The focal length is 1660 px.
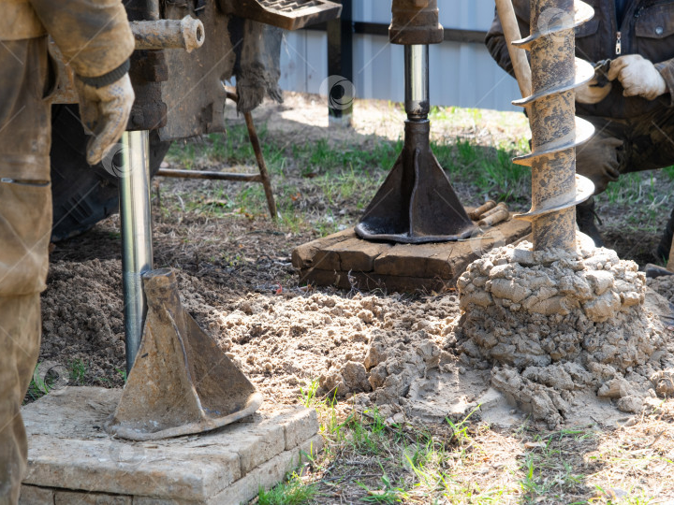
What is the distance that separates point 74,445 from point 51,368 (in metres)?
1.41

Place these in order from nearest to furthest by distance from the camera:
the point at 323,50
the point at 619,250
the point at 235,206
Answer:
1. the point at 619,250
2. the point at 235,206
3. the point at 323,50

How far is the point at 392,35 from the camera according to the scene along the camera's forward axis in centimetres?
700

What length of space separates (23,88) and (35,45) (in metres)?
0.11

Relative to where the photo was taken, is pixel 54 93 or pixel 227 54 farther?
pixel 227 54

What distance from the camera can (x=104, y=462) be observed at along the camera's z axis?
3.89 m

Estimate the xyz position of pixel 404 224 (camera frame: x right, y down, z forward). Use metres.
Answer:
(0.30, -0.12, 7.23)

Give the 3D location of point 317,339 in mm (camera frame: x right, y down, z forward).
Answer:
(-67, 306, 5797)

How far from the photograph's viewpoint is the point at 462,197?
9850 millimetres

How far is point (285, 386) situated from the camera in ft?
17.1

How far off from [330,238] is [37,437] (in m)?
3.20

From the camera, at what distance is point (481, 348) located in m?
5.26

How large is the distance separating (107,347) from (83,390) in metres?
0.84

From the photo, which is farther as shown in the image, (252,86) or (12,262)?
(252,86)

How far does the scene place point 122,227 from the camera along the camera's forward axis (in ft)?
15.2

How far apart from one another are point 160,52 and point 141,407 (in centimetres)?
93

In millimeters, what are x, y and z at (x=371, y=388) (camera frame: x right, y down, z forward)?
(106, 421, 5122)

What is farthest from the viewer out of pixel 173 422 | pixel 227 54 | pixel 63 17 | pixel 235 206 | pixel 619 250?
pixel 235 206

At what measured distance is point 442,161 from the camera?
1096 cm

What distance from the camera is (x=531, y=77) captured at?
5.24 meters

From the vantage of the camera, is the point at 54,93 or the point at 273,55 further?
the point at 273,55

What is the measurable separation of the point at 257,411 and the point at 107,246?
12.1 feet

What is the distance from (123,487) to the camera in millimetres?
3836
